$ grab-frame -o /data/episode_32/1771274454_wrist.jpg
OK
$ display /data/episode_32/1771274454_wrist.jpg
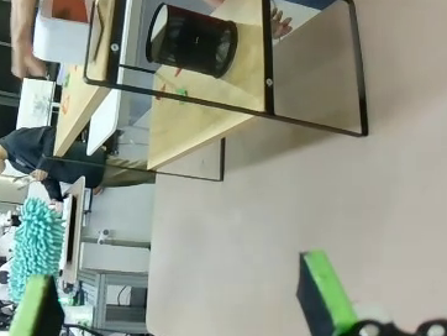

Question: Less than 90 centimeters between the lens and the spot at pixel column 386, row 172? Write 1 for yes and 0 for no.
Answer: 1

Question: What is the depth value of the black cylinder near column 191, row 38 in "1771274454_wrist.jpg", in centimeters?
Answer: about 55.1 centimeters

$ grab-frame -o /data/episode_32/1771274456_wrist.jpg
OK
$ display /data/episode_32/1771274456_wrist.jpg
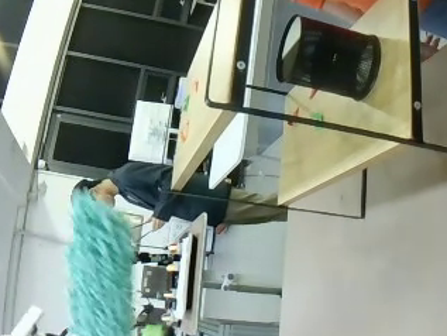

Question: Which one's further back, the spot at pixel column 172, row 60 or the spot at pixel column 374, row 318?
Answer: the spot at pixel column 172, row 60

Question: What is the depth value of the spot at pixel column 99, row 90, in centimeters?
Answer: about 590.6 centimeters

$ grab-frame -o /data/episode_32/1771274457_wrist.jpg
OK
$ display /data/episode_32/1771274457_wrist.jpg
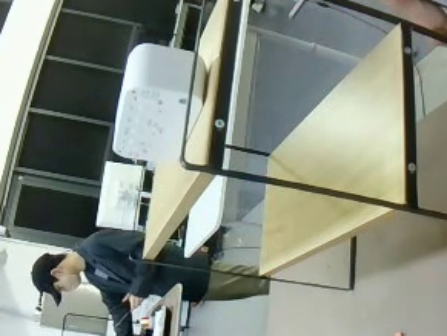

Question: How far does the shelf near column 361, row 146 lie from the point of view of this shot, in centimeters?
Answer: about 56.7 centimeters

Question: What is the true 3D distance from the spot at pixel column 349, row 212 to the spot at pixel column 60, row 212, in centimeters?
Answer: about 543.1 centimeters

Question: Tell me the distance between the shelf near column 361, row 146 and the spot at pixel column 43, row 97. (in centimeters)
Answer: about 570.7 centimeters

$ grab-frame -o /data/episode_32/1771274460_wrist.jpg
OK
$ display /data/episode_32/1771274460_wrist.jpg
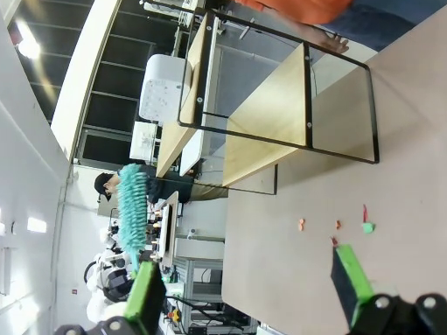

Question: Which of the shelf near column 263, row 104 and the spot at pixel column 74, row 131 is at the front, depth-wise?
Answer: the shelf near column 263, row 104

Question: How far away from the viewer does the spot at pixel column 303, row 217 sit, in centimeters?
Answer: about 73.0 centimeters

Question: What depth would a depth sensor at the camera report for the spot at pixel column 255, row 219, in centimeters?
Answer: about 98.8 centimeters

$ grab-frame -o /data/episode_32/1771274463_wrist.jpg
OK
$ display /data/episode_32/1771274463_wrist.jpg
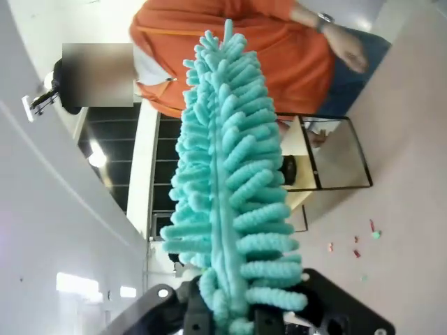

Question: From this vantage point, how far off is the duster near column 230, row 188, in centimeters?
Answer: about 11.8 centimeters

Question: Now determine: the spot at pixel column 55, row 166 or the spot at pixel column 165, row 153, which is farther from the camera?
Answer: the spot at pixel column 165, row 153

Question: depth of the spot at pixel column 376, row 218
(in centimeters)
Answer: about 50.6 centimeters

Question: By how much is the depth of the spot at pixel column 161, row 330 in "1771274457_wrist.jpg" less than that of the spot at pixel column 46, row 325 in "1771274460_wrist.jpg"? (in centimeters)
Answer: 188.7 centimeters

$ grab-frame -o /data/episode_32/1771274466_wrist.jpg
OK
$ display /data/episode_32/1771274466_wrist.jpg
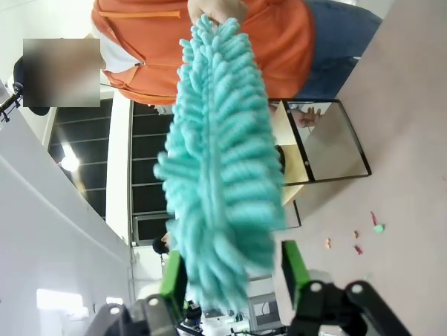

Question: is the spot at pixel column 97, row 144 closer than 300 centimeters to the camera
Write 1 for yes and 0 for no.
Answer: 0

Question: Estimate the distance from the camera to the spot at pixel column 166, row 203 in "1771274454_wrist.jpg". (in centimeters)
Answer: about 116.5 centimeters

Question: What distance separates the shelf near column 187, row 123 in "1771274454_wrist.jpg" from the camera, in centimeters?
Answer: about 68.0 centimeters

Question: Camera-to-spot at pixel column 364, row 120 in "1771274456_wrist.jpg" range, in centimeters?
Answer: about 55.9 centimeters

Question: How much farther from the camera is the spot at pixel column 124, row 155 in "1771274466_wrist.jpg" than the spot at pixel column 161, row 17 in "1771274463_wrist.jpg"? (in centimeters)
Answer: 531.6 centimeters

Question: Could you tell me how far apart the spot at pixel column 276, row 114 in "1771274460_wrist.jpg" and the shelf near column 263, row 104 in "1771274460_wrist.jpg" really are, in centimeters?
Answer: about 7.8 centimeters

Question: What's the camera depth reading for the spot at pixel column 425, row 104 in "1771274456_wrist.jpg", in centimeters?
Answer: about 71.8 centimeters

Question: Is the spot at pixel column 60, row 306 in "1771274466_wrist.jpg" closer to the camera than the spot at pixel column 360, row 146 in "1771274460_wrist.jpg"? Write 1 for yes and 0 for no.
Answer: 0

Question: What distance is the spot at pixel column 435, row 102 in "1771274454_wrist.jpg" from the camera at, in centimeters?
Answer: about 46.0 centimeters

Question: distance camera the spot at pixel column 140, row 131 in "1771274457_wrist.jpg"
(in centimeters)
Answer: about 53.0 centimeters

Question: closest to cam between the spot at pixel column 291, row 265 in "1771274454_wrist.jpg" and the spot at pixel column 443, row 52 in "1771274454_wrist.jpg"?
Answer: the spot at pixel column 443, row 52 in "1771274454_wrist.jpg"

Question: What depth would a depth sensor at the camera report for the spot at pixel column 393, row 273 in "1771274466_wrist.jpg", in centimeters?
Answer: about 43.7 centimeters

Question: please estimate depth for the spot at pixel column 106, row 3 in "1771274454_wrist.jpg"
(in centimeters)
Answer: about 42.9 centimeters

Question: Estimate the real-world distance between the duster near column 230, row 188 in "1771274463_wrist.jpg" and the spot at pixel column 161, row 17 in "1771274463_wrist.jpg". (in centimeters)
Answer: about 66.5 centimeters

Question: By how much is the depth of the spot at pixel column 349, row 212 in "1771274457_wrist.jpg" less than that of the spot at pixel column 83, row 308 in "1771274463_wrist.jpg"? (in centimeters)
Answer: 173.9 centimeters

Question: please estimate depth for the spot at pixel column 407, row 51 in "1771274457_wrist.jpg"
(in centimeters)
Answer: about 52.6 centimeters

